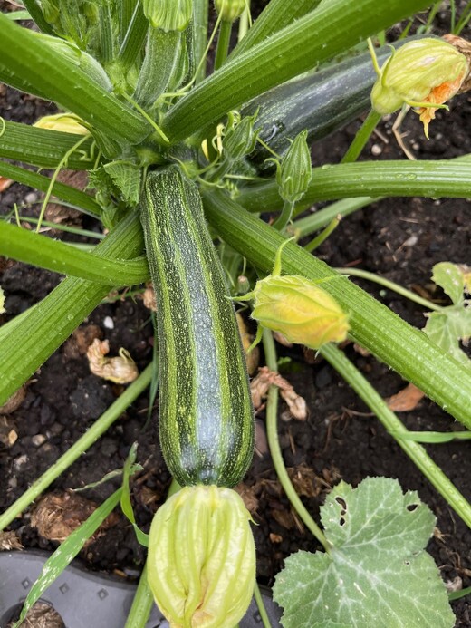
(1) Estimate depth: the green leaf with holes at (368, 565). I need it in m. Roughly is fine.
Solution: About 0.55 metres.
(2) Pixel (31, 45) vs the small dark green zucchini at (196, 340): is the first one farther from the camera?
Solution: no
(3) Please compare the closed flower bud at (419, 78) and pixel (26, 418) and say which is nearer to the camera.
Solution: the closed flower bud at (419, 78)
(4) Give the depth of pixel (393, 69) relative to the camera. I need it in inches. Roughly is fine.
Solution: Depth: 19 inches.
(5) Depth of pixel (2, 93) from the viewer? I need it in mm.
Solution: Close to 729 millimetres.
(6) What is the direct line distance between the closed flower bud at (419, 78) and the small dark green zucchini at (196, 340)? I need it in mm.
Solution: About 182 millimetres, straight-line.
